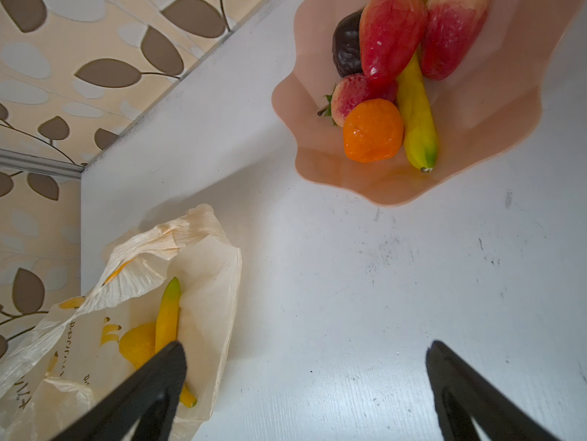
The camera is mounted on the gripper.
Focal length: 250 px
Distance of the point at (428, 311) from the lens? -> 0.240 m
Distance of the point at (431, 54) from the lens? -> 0.219 m
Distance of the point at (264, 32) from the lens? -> 0.396 m
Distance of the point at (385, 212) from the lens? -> 0.269 m
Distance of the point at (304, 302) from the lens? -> 0.319 m
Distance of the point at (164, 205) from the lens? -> 0.513 m
